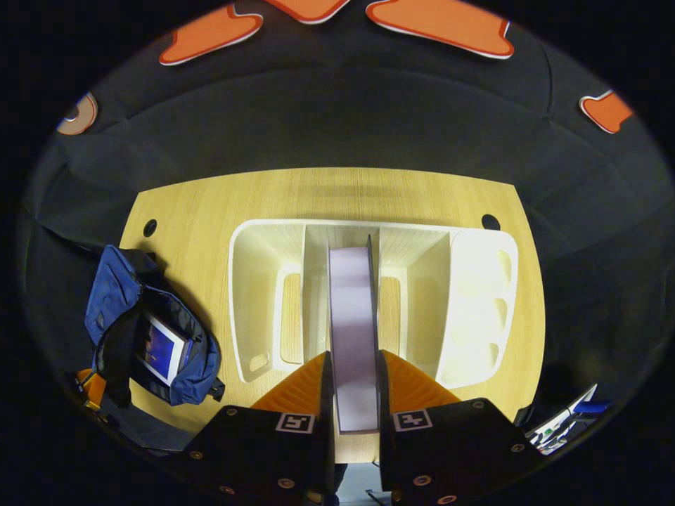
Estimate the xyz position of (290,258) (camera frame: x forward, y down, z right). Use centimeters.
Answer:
(37.3, 1.0, -7.9)

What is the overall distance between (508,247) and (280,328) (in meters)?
0.395

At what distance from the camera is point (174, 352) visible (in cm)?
31.7

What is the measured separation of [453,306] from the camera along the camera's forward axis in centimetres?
23.6

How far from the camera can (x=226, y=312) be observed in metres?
0.403

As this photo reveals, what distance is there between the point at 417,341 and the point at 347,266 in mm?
241

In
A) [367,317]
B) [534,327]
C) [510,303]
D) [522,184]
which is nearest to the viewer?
[367,317]

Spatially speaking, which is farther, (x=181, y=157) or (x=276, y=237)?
(x=181, y=157)

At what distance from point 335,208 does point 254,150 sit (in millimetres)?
214

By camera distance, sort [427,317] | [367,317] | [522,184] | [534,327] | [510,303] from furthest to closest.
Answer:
[522,184] → [534,327] → [427,317] → [510,303] → [367,317]

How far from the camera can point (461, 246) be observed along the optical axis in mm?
240

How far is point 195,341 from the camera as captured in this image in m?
0.345

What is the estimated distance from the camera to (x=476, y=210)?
0.448m

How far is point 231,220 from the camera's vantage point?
46.1cm

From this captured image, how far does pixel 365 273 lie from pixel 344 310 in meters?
0.036

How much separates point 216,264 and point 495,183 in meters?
0.703

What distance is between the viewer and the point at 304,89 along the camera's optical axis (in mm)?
215

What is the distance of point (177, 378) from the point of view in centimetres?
29.7

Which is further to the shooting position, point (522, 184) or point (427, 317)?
point (522, 184)

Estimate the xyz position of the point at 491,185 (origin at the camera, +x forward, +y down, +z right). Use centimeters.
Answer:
(46.1, -19.8, 38.8)

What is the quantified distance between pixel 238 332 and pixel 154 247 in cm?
43.4

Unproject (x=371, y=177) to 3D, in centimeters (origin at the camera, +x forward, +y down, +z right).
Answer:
(47.7, -19.0, 7.4)

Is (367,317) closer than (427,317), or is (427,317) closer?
(367,317)
